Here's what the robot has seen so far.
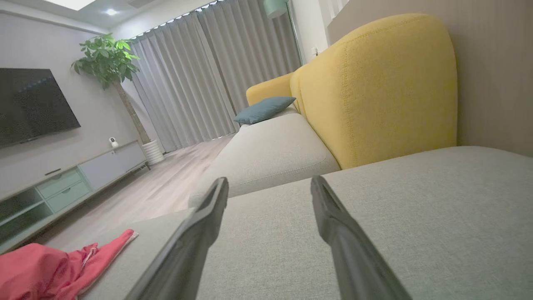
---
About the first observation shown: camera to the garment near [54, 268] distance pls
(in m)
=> 0.34
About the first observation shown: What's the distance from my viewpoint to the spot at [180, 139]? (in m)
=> 4.05
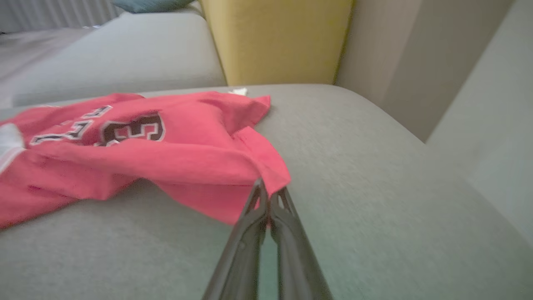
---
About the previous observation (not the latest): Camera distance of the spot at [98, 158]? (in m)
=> 2.30
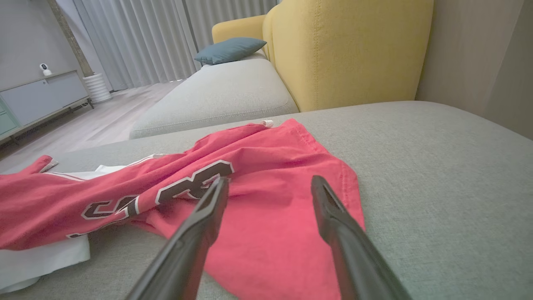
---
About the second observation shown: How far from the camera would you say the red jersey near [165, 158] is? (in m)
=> 0.14
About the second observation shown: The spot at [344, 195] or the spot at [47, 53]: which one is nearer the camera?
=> spot at [344, 195]
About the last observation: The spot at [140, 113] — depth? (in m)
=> 2.04
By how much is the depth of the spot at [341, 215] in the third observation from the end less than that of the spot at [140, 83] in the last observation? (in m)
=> 3.43
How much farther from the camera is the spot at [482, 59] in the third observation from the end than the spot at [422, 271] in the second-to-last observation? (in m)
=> 0.26
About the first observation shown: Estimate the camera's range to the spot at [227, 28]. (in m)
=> 3.32
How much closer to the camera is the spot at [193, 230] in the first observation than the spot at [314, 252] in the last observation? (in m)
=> 0.08
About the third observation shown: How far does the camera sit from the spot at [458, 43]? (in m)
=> 0.43
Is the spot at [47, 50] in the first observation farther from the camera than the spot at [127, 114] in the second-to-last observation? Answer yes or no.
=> yes
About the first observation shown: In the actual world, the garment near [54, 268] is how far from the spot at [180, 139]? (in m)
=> 4.01
